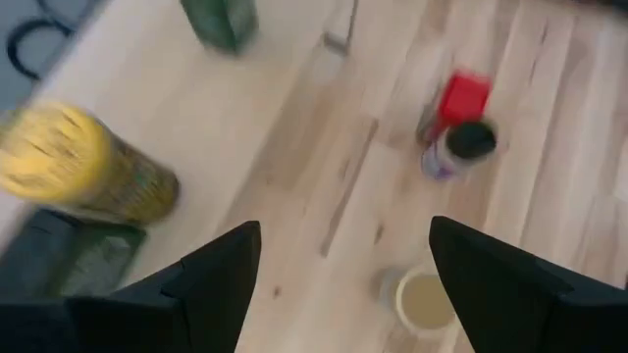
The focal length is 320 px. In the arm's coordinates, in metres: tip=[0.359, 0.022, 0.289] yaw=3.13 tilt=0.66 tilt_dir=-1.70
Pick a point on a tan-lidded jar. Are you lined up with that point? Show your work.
Tan-lidded jar: at (422, 298)
Where the gripper would land if lowered vertically: (303, 266)
Offset right in the picture ≈ 0.098 m
Offset up in the picture ≈ -0.031 m
Picture right, in the arm's axes = (cos(yaw), sin(yaw)) = (cos(3.13), sin(3.13)) = (-1.000, 0.012)
Picture up, in the arm's axes = (-sin(yaw), cos(yaw)) = (-0.012, -1.000)
Move = offset right × picture right + offset up × picture up = 0.098 × (-1.000, 0.012) + (-0.031) × (-0.012, -1.000) = (-0.098, 0.032) m
Target = tip + move = (0.359, 0.022) + (-0.098, 0.032) = (0.261, 0.054) m
Distance to move = √((-0.098)² + 0.032²) = 0.103 m
Lined up (within 0.02 m)? 0.103 ≥ 0.02, so no
